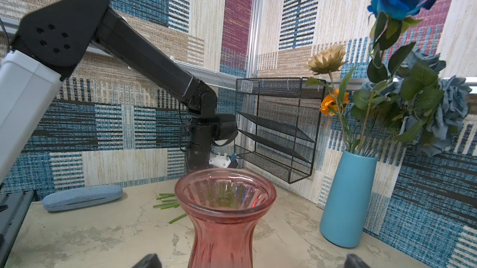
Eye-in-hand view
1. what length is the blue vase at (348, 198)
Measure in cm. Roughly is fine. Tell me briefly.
I'd put the blue vase at (348, 198) at 21 cm.
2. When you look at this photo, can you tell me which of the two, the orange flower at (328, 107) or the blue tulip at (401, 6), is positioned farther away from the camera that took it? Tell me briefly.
Farther: the orange flower
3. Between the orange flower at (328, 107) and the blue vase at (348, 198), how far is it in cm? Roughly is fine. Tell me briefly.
Somewhere around 23 cm.
